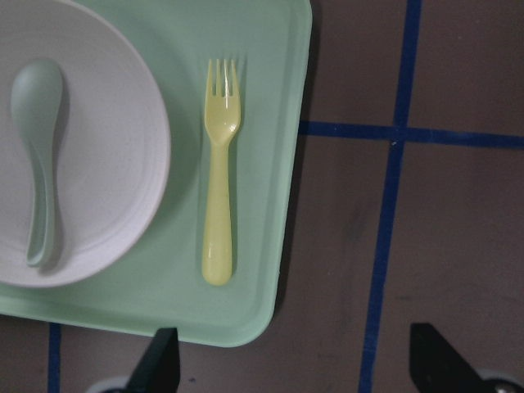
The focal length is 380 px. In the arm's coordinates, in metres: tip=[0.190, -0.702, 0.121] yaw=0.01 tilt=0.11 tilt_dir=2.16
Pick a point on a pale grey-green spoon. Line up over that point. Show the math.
Pale grey-green spoon: pixel (38, 83)
Going straight down, the gripper lands at: (291, 273)
Gap right in the image ≈ -0.170 m
Gap up in the image ≈ 0.139 m
Image right, in the arm's axes = (cos(yaw), sin(yaw)) = (cos(0.01), sin(0.01)) = (1.000, 0.010)
Image up, in the arm's axes = (-sin(yaw), cos(yaw)) = (-0.010, 1.000)
Move = gap right × image right + gap up × image up = -0.170 × (1.000, 0.010) + 0.139 × (-0.010, 1.000) = (-0.171, 0.137) m
New position = tip + move = (0.190, -0.702) + (-0.171, 0.137) = (0.019, -0.565) m
Length of the move = √((-0.171)² + 0.137²) = 0.219 m
Lined up to begin with (within 0.02 m)? 0.219 ≥ 0.02, so no
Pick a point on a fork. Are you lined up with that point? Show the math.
Fork: pixel (223, 96)
Going straight down, the gripper lands at: (291, 273)
Gap right in the image ≈ -0.045 m
Gap up in the image ≈ 0.128 m
Image right, in the arm's axes = (cos(yaw), sin(yaw)) = (cos(0.01), sin(0.01)) = (1.000, 0.010)
Image up, in the arm's axes = (-sin(yaw), cos(yaw)) = (-0.010, 1.000)
Move = gap right × image right + gap up × image up = -0.045 × (1.000, 0.010) + 0.128 × (-0.010, 1.000) = (-0.046, 0.128) m
New position = tip + move = (0.190, -0.702) + (-0.046, 0.128) = (0.144, -0.574) m
Length of the move = √((-0.046)² + 0.128²) = 0.136 m
Lined up (within 0.02 m)? 0.136 ≥ 0.02, so no
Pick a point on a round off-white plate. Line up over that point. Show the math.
Round off-white plate: pixel (111, 137)
Going straight down, the gripper lands at: (291, 273)
Gap right in the image ≈ -0.126 m
Gap up in the image ≈ 0.103 m
Image right, in the arm's axes = (cos(yaw), sin(yaw)) = (cos(0.01), sin(0.01)) = (1.000, 0.010)
Image up, in the arm's axes = (-sin(yaw), cos(yaw)) = (-0.010, 1.000)
Move = gap right × image right + gap up × image up = -0.126 × (1.000, 0.010) + 0.103 × (-0.010, 1.000) = (-0.127, 0.102) m
New position = tip + move = (0.190, -0.702) + (-0.127, 0.102) = (0.063, -0.600) m
Length of the move = √((-0.127)² + 0.102²) = 0.163 m
Lined up to begin with (within 0.02 m)? 0.163 ≥ 0.02, so no
